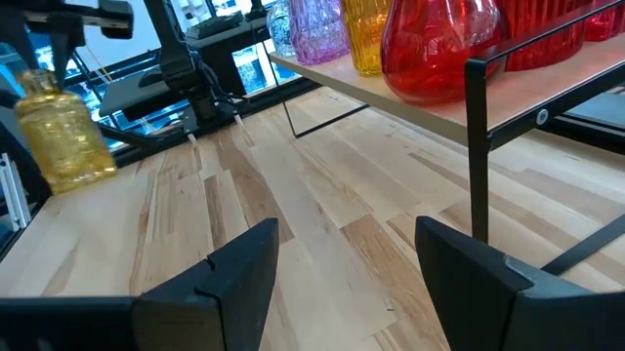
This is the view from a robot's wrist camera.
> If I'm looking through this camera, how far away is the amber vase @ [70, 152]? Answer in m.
Roughly 0.328 m.
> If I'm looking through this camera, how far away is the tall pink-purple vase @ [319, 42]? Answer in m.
Roughly 0.330 m.
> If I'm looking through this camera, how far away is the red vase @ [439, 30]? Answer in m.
Roughly 0.161 m.
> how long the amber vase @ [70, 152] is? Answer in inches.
Roughly 4.9 in.
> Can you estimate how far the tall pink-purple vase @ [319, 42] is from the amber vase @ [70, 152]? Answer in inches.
Roughly 11.2 in.
